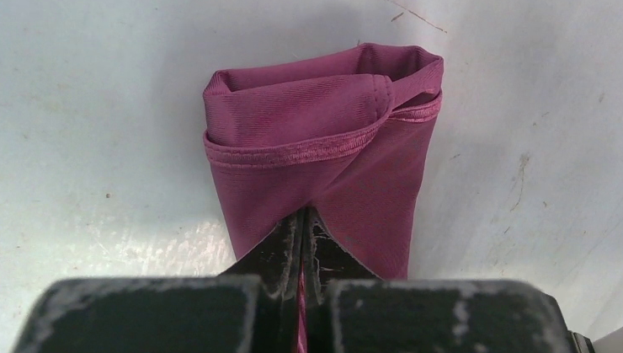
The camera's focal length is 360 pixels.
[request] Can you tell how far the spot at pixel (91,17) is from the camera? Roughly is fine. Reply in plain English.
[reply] From where the picture was taken, the spot at pixel (91,17) is about 98mm away.
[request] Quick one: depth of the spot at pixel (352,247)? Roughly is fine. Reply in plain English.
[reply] The distance between the lens and the spot at pixel (352,247) is 166mm.
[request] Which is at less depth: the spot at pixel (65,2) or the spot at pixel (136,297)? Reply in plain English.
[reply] The nearer to the camera, of the spot at pixel (65,2) and the spot at pixel (136,297), is the spot at pixel (136,297).
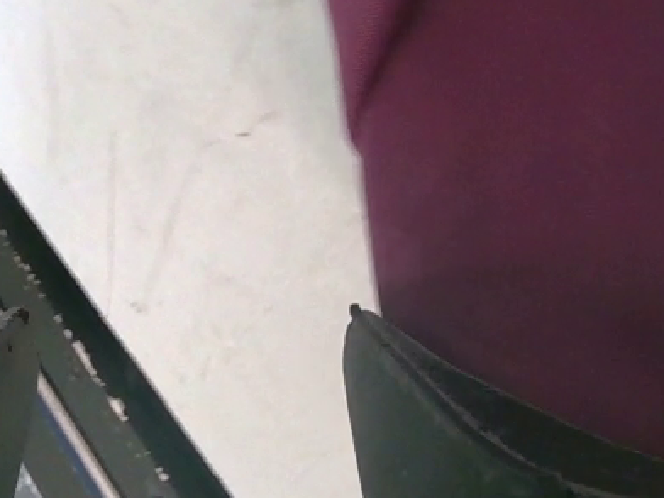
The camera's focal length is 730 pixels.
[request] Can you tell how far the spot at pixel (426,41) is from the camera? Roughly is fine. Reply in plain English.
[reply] From where the picture was taken, the spot at pixel (426,41) is about 146mm away.
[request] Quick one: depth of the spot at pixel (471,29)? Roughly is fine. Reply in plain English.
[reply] The distance between the lens and the spot at pixel (471,29) is 139mm.
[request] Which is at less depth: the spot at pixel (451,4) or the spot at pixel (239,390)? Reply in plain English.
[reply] The nearer to the camera, of the spot at pixel (451,4) and the spot at pixel (239,390), is the spot at pixel (451,4).
